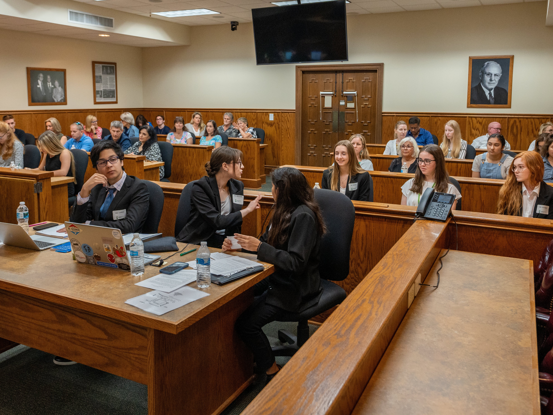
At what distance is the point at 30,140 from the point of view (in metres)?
8.22

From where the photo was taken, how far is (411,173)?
4.70 metres

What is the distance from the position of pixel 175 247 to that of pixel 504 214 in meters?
2.39

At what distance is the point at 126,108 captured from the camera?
11105mm

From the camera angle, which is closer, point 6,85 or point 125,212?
point 125,212

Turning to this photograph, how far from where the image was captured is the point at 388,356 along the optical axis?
5.33ft

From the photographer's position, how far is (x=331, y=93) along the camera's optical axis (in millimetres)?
9408

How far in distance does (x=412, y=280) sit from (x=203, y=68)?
942 cm

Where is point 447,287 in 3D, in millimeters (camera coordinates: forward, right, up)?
(2200, 749, -353)

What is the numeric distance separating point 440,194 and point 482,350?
1.40 meters

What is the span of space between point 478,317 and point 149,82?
10634mm

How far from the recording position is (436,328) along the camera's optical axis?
181 centimetres

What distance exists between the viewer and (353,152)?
160 inches

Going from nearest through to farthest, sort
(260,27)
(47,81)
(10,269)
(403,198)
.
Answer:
(10,269) < (403,198) < (260,27) < (47,81)

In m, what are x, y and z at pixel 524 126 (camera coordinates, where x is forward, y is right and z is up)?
(8.11, 4.01, 1.31)

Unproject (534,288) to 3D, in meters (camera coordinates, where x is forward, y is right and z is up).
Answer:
(2.53, 1.30, -0.41)

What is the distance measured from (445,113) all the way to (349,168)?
521cm

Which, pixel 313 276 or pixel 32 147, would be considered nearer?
pixel 313 276

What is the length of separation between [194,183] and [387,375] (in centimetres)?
192

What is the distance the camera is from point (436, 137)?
8.32 metres

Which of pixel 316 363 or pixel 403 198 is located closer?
pixel 316 363

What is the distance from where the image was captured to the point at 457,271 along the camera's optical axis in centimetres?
242

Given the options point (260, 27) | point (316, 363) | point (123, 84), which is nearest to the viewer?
point (316, 363)
